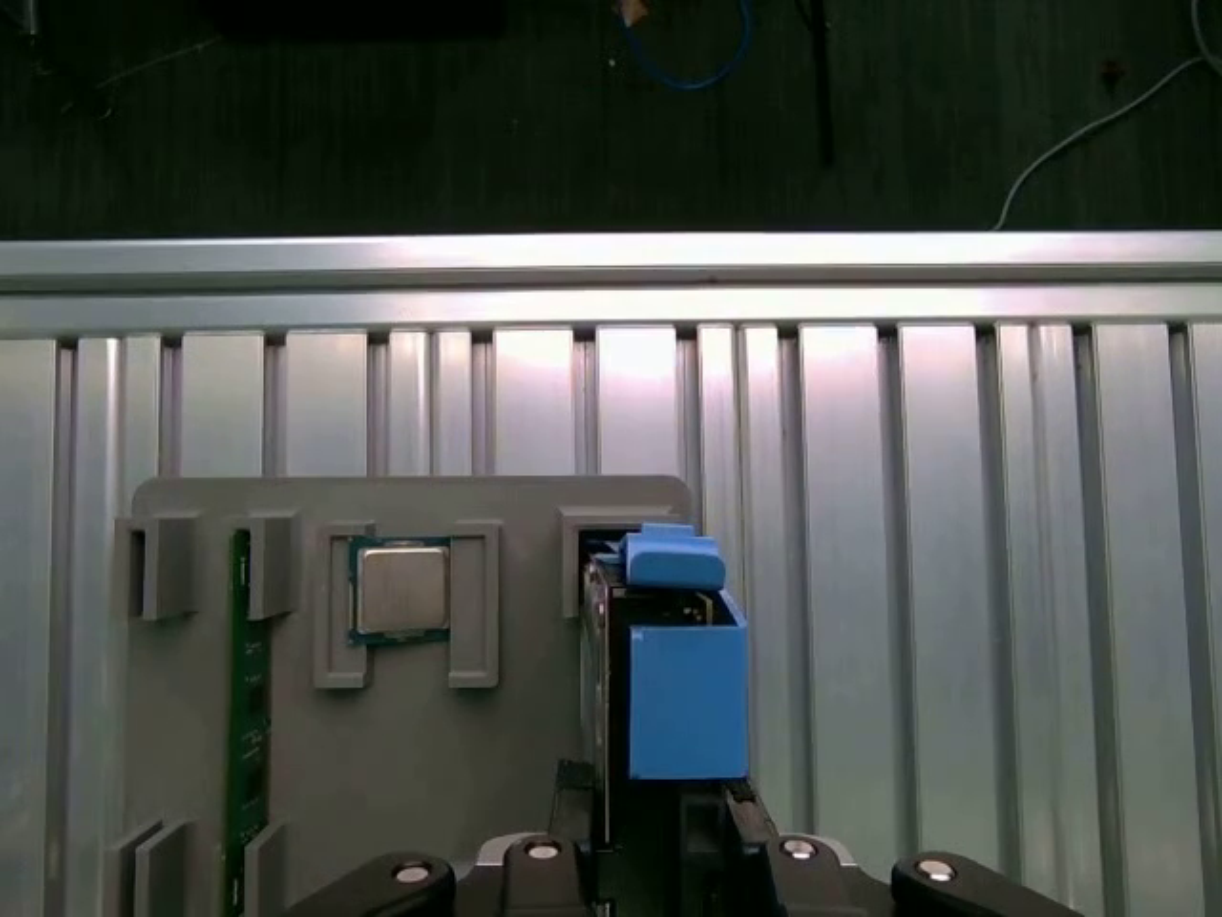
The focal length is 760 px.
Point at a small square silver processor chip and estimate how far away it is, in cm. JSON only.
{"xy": [401, 577], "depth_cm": 26.3}
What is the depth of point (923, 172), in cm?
113.8
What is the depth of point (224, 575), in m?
0.270
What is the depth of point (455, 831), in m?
0.269
